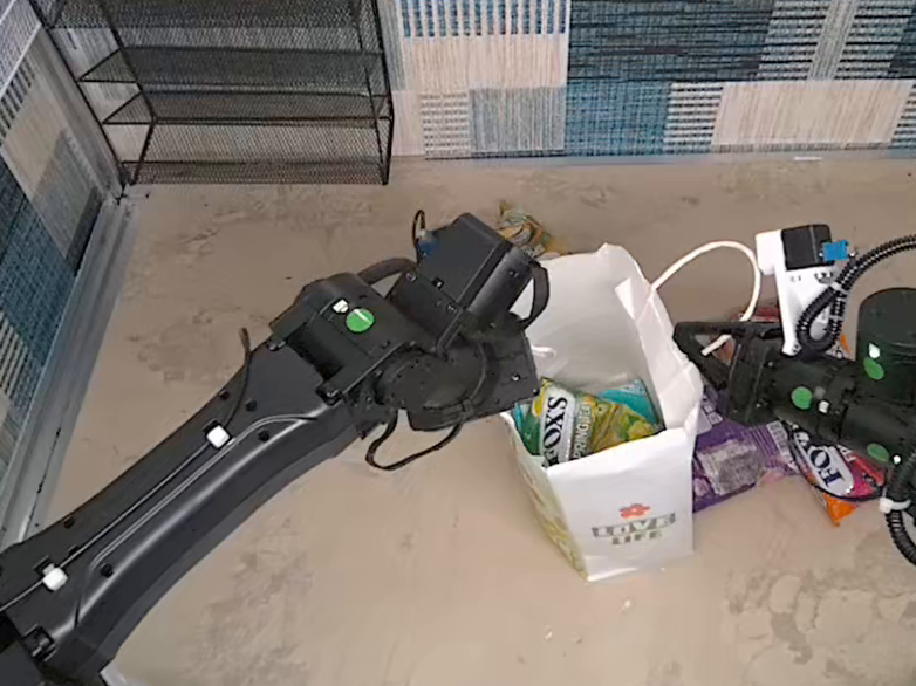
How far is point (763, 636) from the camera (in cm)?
84.0
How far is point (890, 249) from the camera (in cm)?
62.6
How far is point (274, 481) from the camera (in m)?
0.475
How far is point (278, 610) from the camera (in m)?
0.856
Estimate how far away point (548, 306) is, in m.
0.583
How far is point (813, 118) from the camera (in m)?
1.256
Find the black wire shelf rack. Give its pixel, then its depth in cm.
(231, 49), 113.5 cm
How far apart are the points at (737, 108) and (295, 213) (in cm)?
62.3
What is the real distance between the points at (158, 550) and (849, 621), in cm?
68.3
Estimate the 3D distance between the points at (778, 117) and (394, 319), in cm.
90.7
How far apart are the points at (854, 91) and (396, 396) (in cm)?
94.8
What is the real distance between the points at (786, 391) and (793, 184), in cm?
65.5
